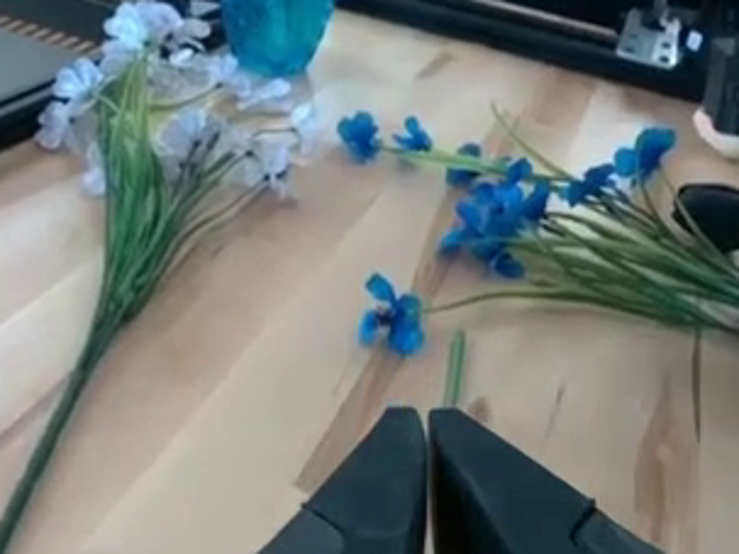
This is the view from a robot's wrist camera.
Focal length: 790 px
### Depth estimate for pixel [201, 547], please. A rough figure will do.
23cm

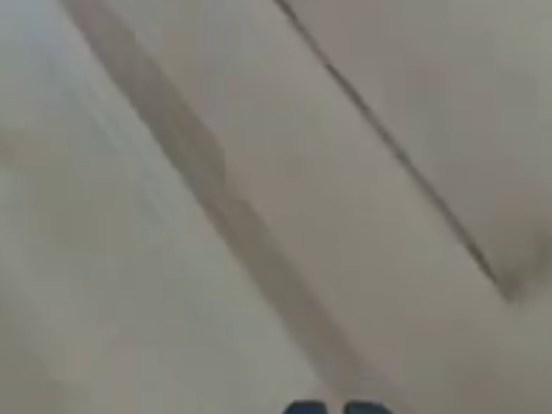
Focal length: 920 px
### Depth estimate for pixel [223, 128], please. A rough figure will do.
23cm

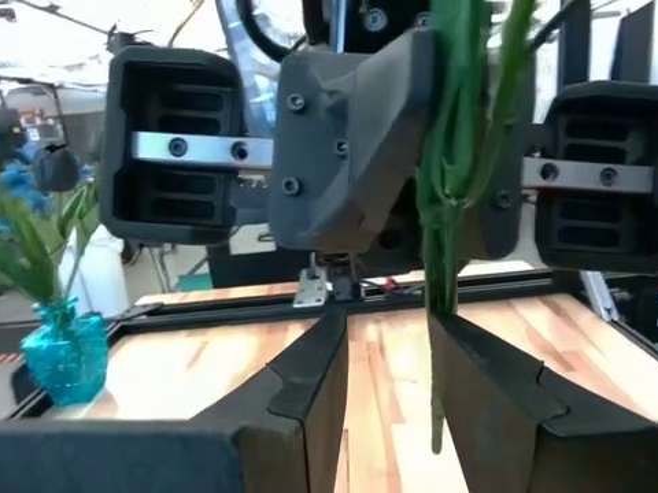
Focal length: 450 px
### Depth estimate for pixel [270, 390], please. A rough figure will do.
7cm

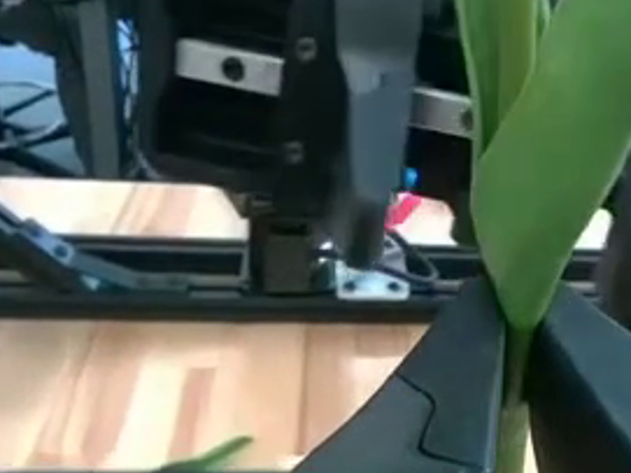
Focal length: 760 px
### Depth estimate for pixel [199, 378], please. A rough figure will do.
49cm

